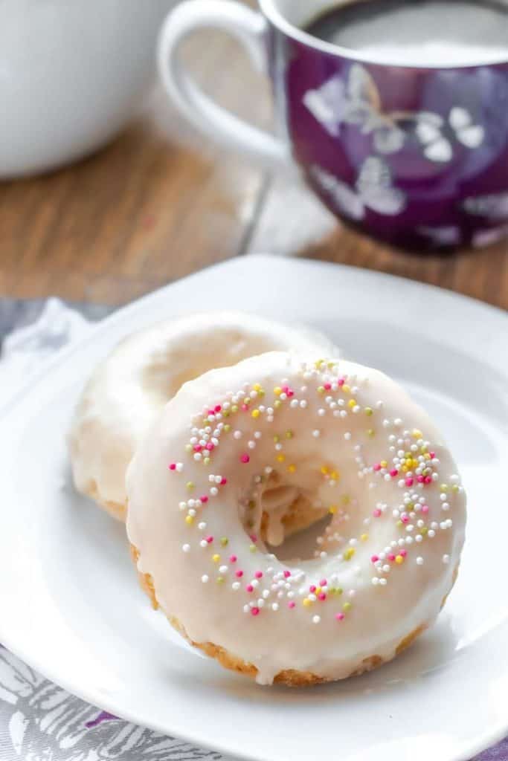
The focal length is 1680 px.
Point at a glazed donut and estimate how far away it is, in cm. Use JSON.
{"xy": [325, 469], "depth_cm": 39.4}
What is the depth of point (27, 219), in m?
0.542
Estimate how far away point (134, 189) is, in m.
0.555
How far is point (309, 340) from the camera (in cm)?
43.9
